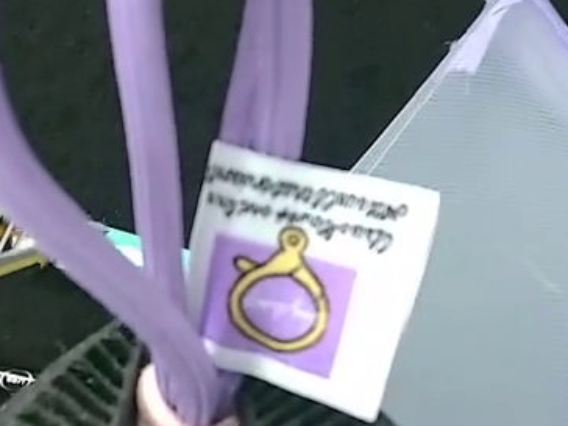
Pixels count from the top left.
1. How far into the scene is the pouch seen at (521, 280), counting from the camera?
About 281 millimeters
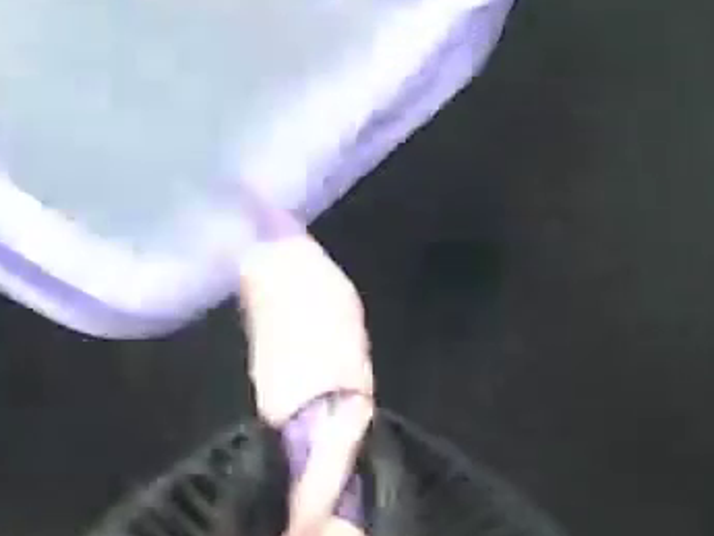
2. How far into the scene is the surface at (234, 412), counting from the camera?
About 277 millimeters
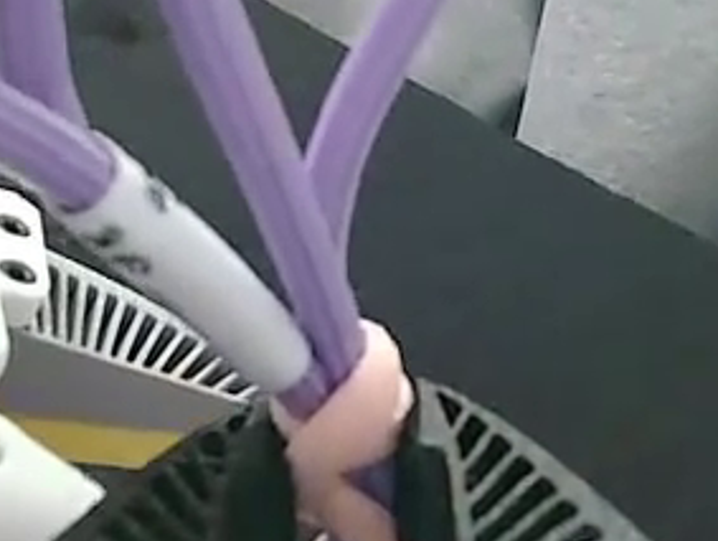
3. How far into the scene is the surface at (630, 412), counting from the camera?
About 361 millimeters
